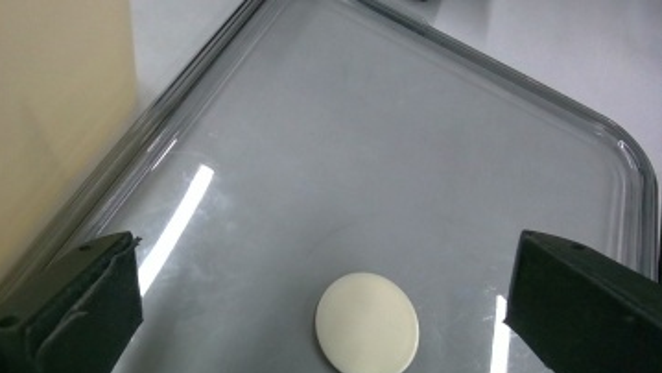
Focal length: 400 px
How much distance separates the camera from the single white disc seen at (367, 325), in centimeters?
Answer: 12.9
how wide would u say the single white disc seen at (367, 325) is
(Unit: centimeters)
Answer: 3.5
